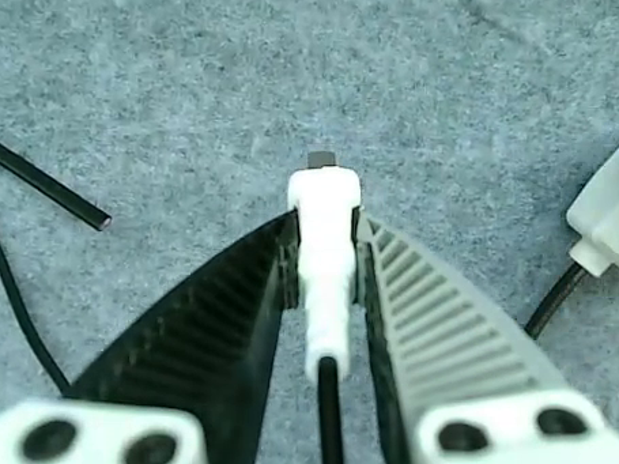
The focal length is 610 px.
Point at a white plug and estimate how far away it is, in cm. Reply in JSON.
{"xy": [325, 192], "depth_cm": 13.6}
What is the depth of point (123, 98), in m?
0.18
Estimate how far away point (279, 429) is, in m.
0.23
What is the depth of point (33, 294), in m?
0.20
